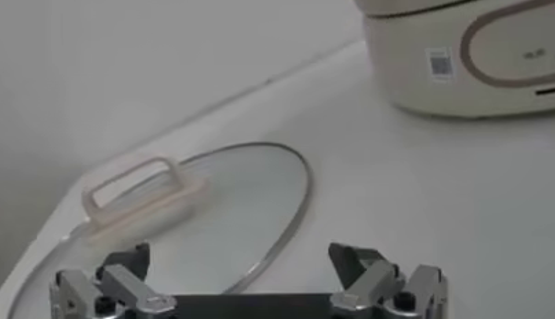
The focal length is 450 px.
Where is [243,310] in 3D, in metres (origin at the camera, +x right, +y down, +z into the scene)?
(-0.013, 0.054, 0.163)

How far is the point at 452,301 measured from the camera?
21.5 cm

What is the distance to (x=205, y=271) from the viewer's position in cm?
31.0

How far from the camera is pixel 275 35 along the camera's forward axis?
67.4 cm

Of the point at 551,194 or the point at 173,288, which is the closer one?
the point at 551,194

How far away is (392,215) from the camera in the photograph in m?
0.288

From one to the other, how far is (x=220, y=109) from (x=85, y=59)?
0.217 m

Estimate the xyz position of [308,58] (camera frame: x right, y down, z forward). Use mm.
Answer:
(45, -154, 696)

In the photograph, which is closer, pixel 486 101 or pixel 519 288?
pixel 519 288

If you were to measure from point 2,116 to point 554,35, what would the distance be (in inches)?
27.57

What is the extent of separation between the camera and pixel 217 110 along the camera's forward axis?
68.4cm

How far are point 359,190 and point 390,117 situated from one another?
0.109 meters

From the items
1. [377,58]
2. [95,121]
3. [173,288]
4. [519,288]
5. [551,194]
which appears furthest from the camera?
[95,121]

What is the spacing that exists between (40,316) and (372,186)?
279mm

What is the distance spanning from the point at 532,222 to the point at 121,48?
0.577 metres

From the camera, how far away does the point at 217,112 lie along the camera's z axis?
684 mm

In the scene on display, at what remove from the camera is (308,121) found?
488 millimetres

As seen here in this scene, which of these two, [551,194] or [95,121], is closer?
[551,194]

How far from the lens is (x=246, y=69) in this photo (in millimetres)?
689

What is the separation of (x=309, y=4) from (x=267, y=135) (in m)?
0.264

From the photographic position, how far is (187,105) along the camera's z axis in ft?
2.286

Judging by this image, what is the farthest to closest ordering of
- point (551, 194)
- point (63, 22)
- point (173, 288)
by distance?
point (63, 22)
point (173, 288)
point (551, 194)

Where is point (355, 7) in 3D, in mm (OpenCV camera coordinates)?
(111, -222, 673)
